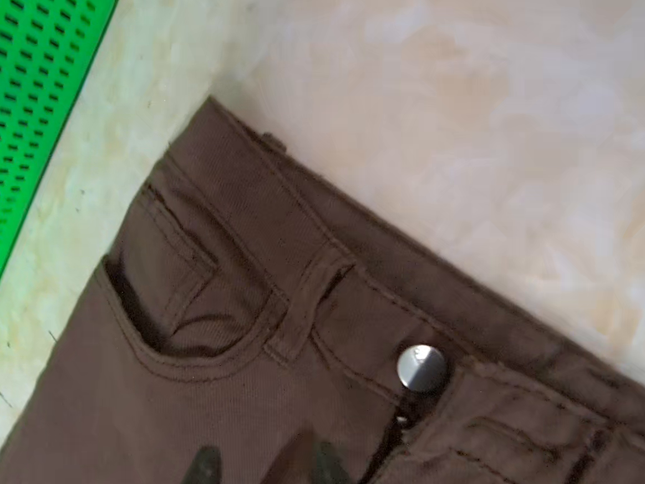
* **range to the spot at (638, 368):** 14 centimetres.
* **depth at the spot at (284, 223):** 17 centimetres.
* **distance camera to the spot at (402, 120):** 17 centimetres.
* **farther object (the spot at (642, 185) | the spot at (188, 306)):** The spot at (188, 306).
